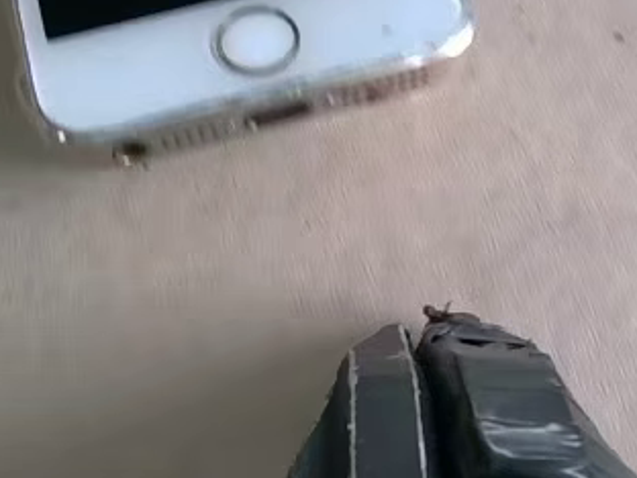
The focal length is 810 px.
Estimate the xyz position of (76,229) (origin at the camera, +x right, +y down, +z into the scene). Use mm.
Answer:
(-33, -1, 110)

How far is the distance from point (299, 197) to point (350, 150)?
0.011m

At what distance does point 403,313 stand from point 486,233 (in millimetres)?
17

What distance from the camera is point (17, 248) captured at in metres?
0.109

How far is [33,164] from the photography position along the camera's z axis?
0.373 ft

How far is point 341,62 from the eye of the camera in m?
0.112

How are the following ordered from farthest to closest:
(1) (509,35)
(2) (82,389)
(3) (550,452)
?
(1) (509,35) → (2) (82,389) → (3) (550,452)

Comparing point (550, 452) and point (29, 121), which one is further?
point (29, 121)

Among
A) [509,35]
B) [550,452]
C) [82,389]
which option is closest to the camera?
[550,452]

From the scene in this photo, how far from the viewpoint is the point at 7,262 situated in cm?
10.8

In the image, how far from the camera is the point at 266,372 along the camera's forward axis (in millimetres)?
103

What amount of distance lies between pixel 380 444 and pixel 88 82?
0.218ft

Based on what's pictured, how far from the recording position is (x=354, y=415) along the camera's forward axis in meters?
0.069

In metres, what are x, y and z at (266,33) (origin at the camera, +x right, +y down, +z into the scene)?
(-0.007, -0.028, 0.113)

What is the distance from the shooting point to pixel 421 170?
11.6cm

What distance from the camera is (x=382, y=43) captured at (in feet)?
0.372

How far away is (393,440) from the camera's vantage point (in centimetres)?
6.6

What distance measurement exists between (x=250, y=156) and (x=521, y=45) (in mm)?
46

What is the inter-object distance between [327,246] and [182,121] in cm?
2.5

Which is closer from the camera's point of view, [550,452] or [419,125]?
[550,452]

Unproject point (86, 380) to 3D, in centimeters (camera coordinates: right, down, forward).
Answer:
(-2.9, 1.8, 10.2)

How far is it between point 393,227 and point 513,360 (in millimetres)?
39

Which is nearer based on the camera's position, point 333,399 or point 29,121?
point 333,399
